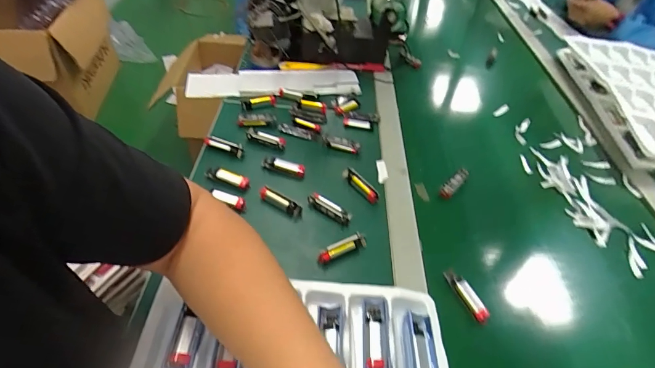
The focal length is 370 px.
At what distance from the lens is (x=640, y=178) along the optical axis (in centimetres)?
66.5

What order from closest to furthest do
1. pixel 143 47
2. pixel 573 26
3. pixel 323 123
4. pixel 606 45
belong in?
pixel 323 123
pixel 606 45
pixel 573 26
pixel 143 47

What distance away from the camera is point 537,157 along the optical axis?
707mm

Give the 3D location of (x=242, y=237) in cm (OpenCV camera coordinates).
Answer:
(-7.8, 4.9, 33.7)

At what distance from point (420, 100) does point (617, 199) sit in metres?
0.414

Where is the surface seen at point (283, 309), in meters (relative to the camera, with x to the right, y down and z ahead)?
(-0.036, 0.102, 0.298)

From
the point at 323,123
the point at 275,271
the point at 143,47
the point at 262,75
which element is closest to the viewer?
the point at 275,271

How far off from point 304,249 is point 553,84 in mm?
965

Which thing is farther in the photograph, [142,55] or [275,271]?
[142,55]

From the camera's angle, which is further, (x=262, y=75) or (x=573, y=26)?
(x=573, y=26)

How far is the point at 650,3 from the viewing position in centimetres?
104.5

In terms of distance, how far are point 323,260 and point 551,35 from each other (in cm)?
109.8

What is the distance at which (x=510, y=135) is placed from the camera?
0.740 m

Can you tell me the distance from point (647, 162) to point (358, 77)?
56.6 cm

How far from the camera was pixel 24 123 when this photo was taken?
201 mm

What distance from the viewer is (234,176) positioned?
54.7 centimetres

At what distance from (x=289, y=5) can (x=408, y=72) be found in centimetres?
30.7

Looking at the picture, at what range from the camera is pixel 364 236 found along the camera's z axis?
49.2cm

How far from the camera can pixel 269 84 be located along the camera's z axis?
0.757m

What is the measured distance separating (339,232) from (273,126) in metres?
0.254

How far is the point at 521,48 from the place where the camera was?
3.490 ft

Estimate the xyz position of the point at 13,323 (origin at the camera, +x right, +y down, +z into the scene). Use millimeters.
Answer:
(-177, 78, 207)

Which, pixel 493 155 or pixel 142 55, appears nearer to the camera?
pixel 493 155
